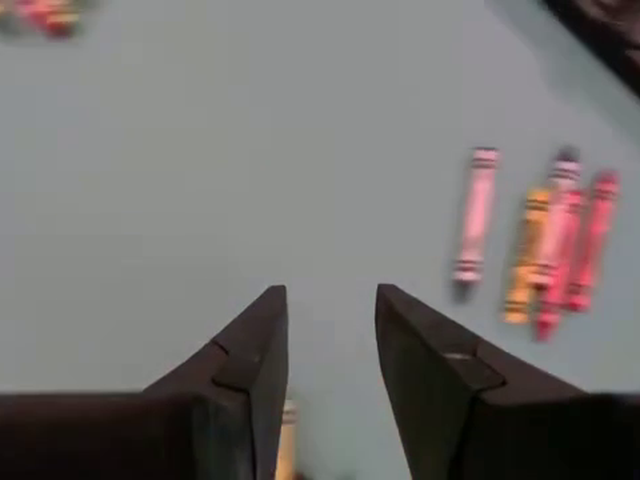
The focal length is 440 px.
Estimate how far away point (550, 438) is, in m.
0.045
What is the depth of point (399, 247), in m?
0.235
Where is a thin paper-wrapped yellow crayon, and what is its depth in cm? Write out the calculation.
Location: (522, 294)
Endpoints: (515, 323), (542, 189)
Size in pixels = sqrt((542 - 515)^2 + (323 - 189)^2) = 137 px
Actual size: about 7.9 cm
Distance = focal length * actual size / size in pixels = 440 * 7.9 / 137 = 25.4 cm
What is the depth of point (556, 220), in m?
0.244
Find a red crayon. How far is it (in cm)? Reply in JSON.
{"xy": [607, 186], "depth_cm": 25.3}
